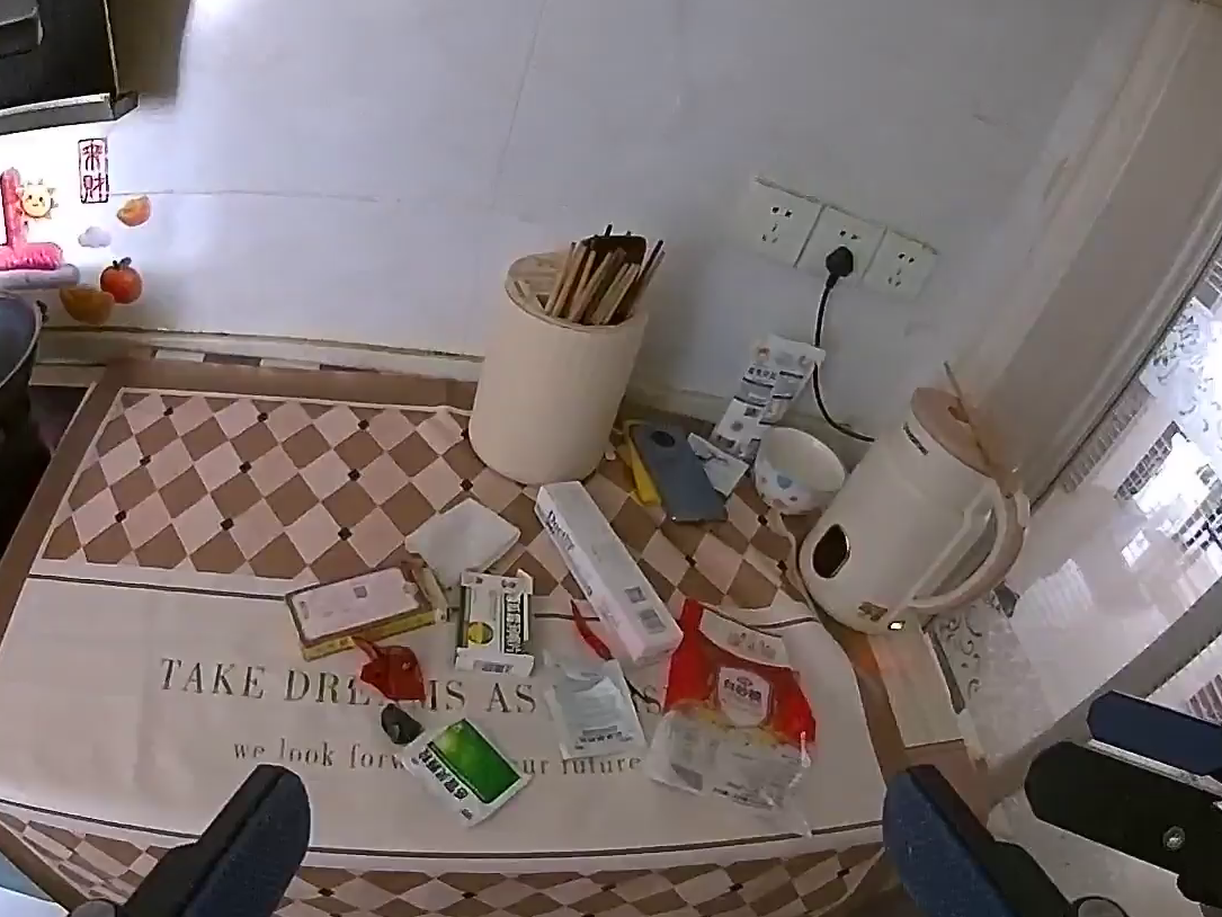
If an object sitting exactly at the photo's centre swapped places with the yellow-edged carton at pixel x=366, y=614, which way would the yellow-edged carton at pixel x=366, y=614 move, left or right?
Answer:
right
Which side edge, right or left, would the checked cloth at pixel x=231, y=479 leave the frame through if it took the longest horizontal path out?
Answer:
right
